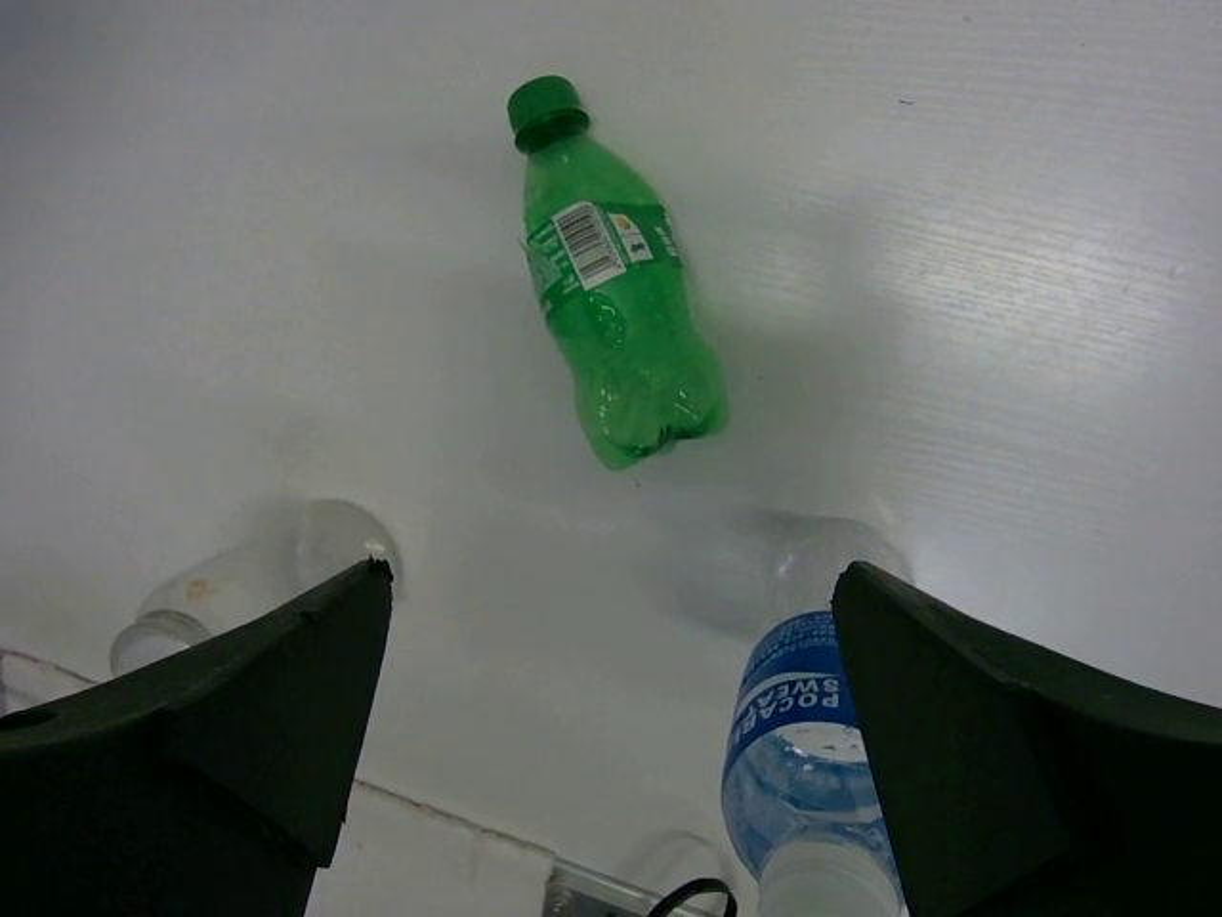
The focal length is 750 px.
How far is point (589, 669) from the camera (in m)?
0.396
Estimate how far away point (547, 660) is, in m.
0.402
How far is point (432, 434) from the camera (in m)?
0.383
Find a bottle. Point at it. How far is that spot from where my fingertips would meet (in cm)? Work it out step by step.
Where the fingertips would meet: at (610, 577), depth ≈ 14.9 cm
Bottle: at (600, 237), depth ≈ 27.7 cm
Ahead = object depth - fingertip depth = 27.7 - 14.9 = 12.8 cm
Right of the fingertips ≈ -0.6 cm
Down from the fingertips ≈ -10.6 cm
Straight-line distance = sqrt(ahead^2 + right^2 + down^2) = sqrt(12.8^2 + (-0.6)^2 + (-10.6)^2) = 16.6 cm
